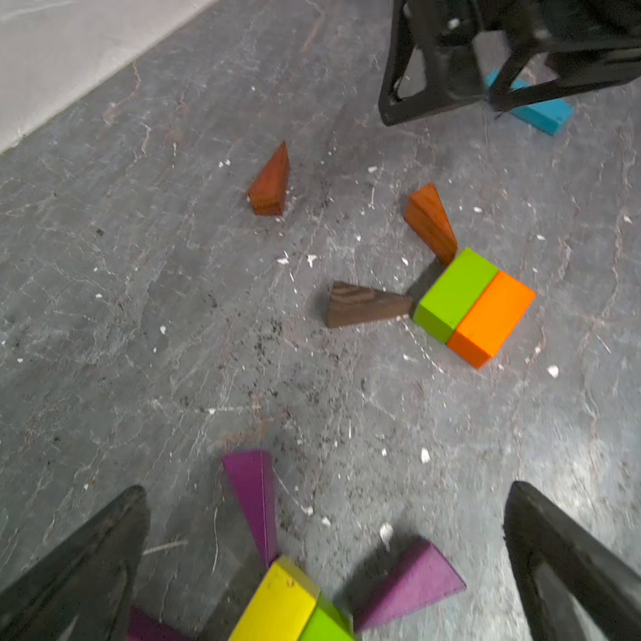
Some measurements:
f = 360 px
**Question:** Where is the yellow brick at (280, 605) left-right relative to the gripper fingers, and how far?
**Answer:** Probably 2.4 cm left.

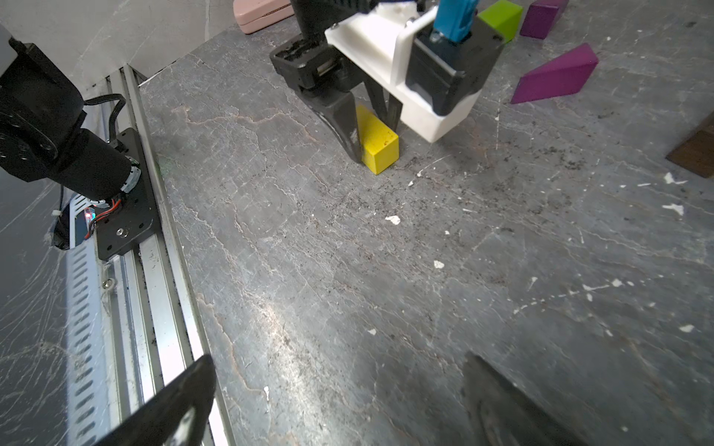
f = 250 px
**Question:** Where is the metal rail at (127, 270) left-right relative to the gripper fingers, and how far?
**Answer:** Probably 23.4 cm left.

